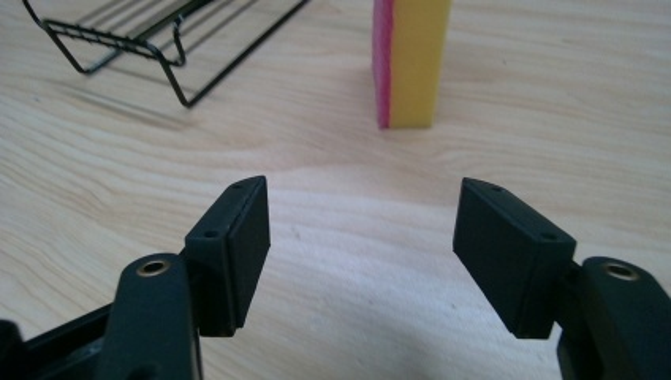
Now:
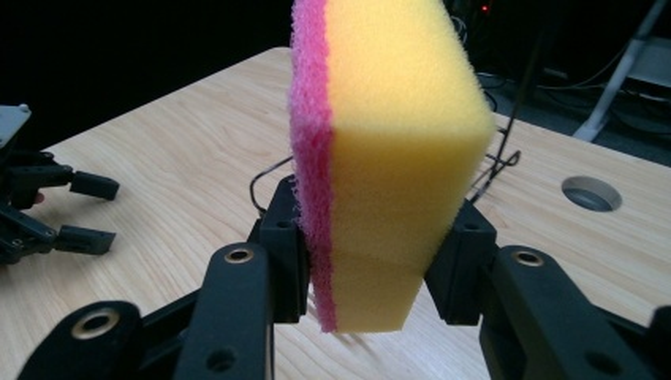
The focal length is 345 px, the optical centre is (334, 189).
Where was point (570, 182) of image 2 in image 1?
out of view
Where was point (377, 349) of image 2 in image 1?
[211, 125]
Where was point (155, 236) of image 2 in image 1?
out of view
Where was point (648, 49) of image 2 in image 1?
out of view
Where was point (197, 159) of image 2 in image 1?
out of view
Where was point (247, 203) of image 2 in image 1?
[55, 55]
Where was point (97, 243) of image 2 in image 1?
moved
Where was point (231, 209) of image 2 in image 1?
[35, 64]
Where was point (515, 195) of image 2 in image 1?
out of view
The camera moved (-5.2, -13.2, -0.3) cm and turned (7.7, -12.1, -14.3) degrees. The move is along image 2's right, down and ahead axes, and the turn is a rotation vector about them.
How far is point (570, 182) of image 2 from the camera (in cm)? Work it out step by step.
In image 1: out of view, so can't triangulate
Estimated depth: about 34.7 cm
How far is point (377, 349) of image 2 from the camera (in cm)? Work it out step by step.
In image 1: (211, 125)
Lens distortion: small
Corrected for the turn = (211, 125) rotated by (-7.7, 12.1, 14.3) degrees = (302, 156)
Parallax in y = 156 - 349 = -193 px
Pixels from centre = 156 - 189 = -33 px
Depth = (focal length * move down - pixels from centre * move ahead) / parallax = (345 * (-13.2) - (-33) * (-0.3)) / (-193) = (-4554 - 9.9) / (-193) = -4563.9 / (-193) = 23.6 cm
